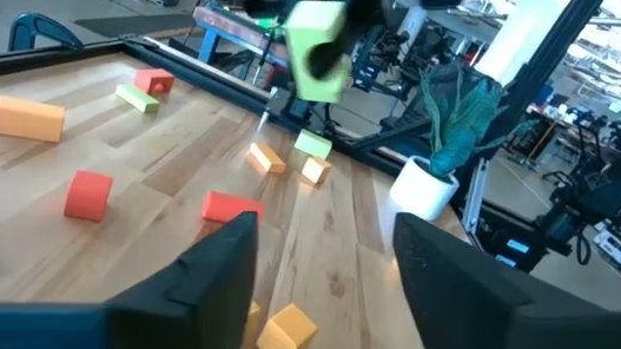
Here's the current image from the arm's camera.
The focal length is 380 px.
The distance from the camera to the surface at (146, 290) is 0.062m.
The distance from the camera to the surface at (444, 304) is 0.081m.
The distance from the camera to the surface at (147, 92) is 0.607m.
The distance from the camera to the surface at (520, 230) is 0.817m.
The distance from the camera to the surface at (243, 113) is 0.728m.
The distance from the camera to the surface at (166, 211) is 0.386m.
